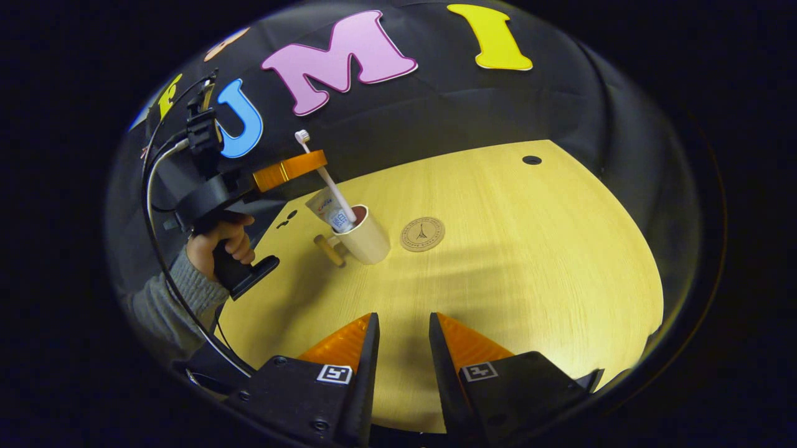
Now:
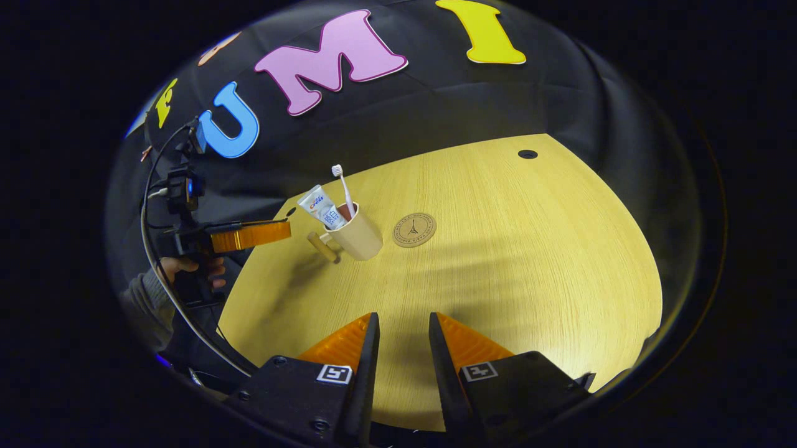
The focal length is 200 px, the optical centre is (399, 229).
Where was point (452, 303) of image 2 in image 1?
[461, 307]
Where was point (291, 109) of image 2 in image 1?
[297, 109]
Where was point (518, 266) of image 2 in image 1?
[527, 269]
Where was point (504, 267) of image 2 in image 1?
[514, 271]
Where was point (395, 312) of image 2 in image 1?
[405, 317]
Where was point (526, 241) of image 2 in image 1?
[534, 246]
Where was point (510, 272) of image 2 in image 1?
[520, 276]
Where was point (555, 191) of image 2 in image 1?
[560, 196]
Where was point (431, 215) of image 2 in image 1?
[439, 219]
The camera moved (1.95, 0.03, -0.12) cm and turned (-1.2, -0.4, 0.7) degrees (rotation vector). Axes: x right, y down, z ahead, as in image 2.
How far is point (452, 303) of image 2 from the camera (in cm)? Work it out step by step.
Same point in image 1: (461, 307)
Lens distortion: too large to triangulate
Depth by eye ~ 25.2 cm
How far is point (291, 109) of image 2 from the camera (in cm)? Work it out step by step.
Same point in image 1: (297, 109)
Lens distortion: too large to triangulate
Depth by eye ~ 41.9 cm
